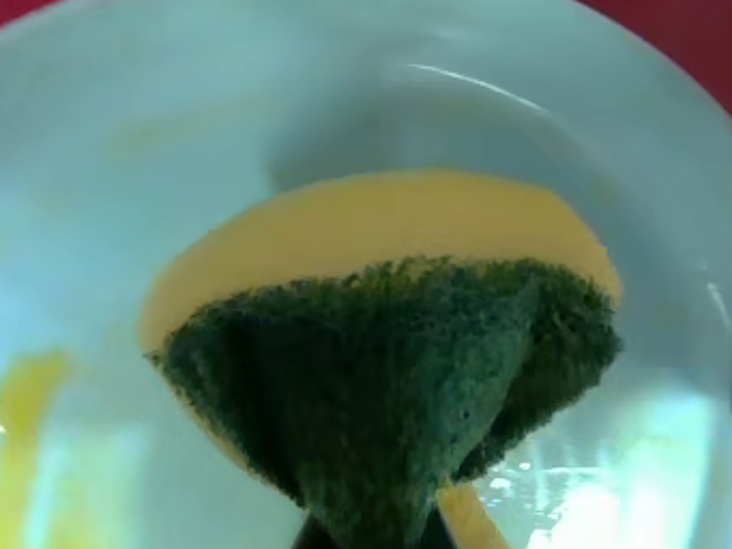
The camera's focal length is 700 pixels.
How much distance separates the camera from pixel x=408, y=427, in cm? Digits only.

7.3

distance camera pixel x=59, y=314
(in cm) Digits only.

10.9

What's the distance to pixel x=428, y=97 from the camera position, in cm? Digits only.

11.7

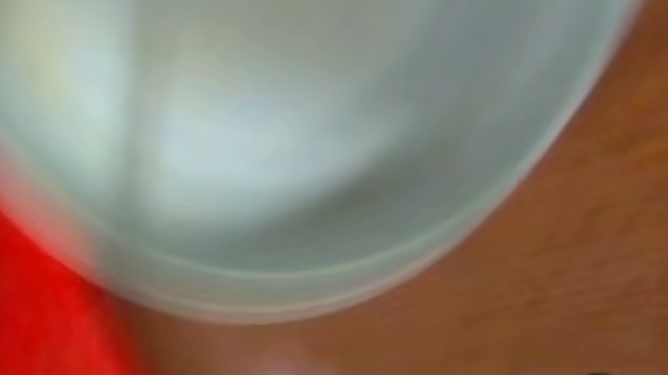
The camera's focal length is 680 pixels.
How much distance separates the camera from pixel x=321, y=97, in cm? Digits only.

16.4

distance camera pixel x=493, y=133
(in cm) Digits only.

15.2

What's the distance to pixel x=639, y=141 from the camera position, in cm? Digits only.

14.1

